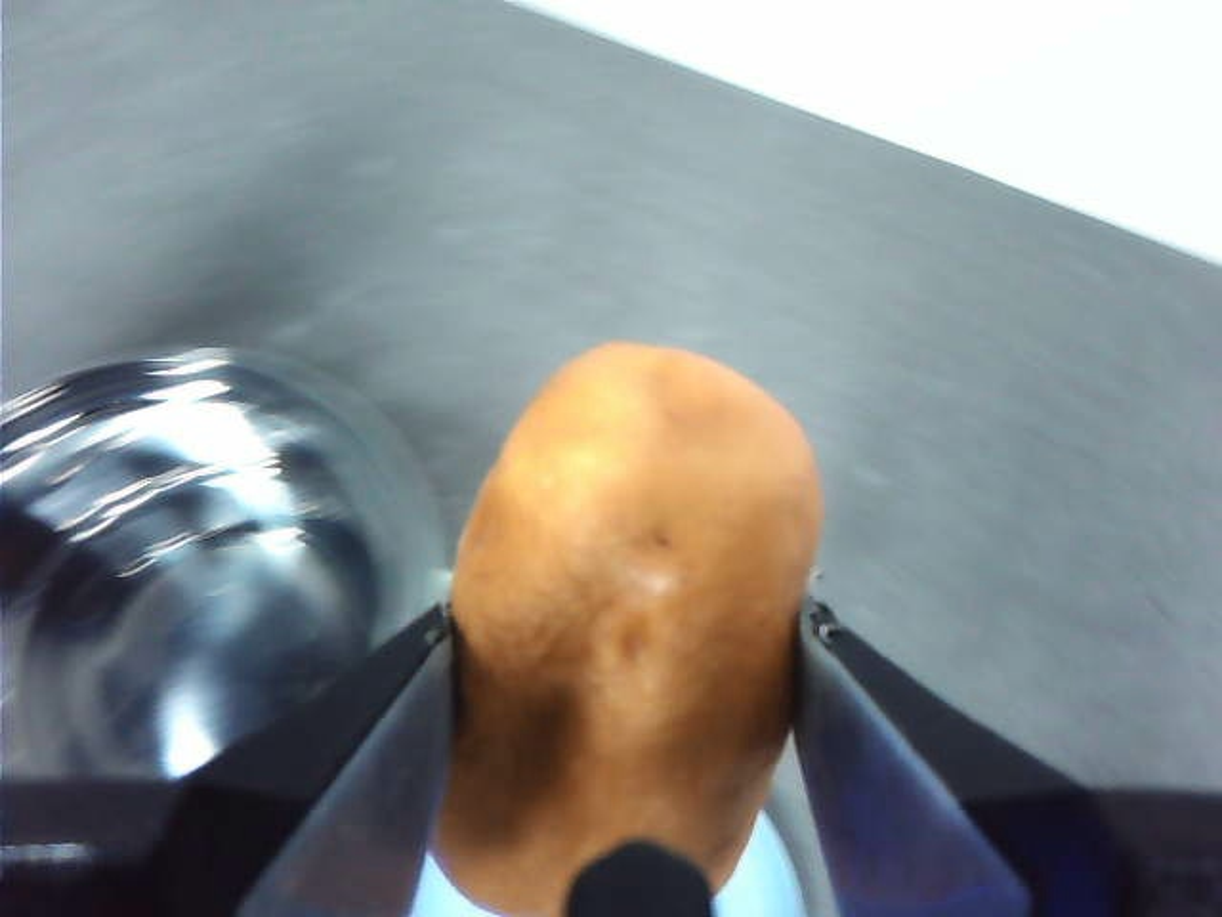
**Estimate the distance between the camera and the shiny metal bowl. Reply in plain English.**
The range from the camera to the shiny metal bowl is 0.468 m.

